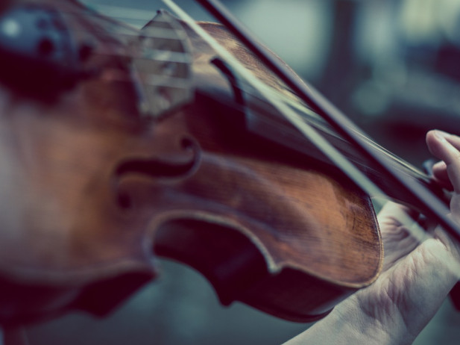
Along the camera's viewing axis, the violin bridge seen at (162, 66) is 34 cm out.
